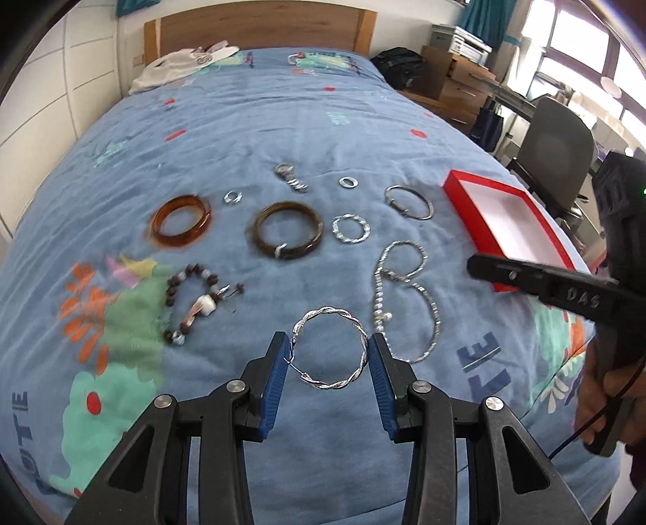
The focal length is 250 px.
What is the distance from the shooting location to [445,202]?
332 mm

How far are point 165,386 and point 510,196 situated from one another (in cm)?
59.0

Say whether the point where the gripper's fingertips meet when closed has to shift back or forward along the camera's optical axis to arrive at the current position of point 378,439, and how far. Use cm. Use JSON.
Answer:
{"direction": "forward", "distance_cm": 2.7}

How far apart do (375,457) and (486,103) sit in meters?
2.251

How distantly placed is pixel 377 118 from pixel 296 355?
586 millimetres

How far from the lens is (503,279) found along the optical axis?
0.141m

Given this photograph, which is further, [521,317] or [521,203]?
[521,203]

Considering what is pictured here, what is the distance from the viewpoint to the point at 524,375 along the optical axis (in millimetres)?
196

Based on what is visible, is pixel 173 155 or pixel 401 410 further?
pixel 173 155

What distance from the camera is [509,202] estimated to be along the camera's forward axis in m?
0.380

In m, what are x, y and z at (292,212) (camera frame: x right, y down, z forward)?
(-0.041, -0.072, 0.277)

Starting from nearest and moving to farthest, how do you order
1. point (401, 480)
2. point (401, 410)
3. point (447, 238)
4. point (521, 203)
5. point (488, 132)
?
1. point (401, 410)
2. point (401, 480)
3. point (447, 238)
4. point (521, 203)
5. point (488, 132)

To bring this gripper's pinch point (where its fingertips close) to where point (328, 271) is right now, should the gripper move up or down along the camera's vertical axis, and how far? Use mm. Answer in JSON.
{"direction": "up", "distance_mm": 38}

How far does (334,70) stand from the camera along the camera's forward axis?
0.945 meters

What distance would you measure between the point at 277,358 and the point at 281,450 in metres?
0.106

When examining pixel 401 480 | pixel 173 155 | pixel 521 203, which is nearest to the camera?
pixel 401 480

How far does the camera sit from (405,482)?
14.0 cm

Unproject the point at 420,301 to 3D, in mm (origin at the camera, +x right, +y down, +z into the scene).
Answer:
(91, 25, 231)

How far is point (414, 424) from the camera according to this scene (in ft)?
0.208

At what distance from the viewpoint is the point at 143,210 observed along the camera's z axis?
247mm

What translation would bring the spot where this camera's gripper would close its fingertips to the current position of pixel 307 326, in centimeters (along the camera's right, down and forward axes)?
(-1.7, 0.9, 7.6)

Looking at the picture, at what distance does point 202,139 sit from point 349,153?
26.8 cm

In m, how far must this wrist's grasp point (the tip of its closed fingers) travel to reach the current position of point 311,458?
0.099

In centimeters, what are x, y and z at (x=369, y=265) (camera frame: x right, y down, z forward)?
(4.1, -1.0, 24.7)

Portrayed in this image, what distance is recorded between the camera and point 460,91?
1254 millimetres
